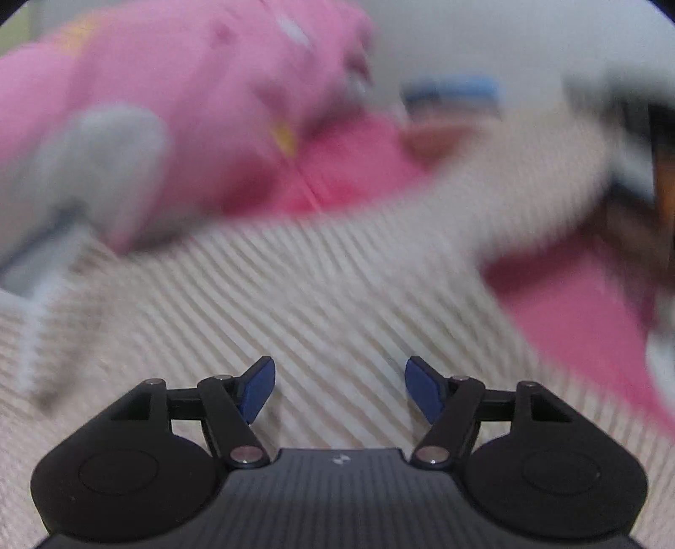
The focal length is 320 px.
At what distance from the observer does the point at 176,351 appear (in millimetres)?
190

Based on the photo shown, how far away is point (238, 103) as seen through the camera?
0.275 metres

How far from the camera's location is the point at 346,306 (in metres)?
0.211

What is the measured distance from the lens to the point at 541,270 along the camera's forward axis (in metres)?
0.270

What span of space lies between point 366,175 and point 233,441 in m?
0.397

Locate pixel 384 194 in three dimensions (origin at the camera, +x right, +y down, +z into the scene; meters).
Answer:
(0.055, -0.114, 0.367)

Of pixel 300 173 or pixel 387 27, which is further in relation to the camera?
pixel 387 27

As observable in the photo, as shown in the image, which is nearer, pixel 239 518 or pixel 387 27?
pixel 239 518

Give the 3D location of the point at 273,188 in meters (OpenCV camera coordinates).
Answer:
(-0.080, -0.123, 0.368)

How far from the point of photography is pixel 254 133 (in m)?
0.299

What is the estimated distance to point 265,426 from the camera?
160 mm

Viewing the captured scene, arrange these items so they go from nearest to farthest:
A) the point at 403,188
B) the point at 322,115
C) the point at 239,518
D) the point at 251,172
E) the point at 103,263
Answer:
the point at 239,518 < the point at 103,263 < the point at 251,172 < the point at 403,188 < the point at 322,115

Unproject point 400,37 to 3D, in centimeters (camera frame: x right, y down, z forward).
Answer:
(31.1, -126.2, 119.3)

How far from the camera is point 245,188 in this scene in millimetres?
329

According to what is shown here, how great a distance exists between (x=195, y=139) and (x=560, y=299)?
0.372 meters

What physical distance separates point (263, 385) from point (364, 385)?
70mm

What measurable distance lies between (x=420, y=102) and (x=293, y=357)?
411 millimetres

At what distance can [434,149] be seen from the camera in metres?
0.413

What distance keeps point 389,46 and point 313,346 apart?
1710mm

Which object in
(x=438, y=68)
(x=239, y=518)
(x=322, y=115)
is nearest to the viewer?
(x=239, y=518)

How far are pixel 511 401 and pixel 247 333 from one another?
16.2 cm

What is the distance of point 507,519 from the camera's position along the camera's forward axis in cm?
3.8
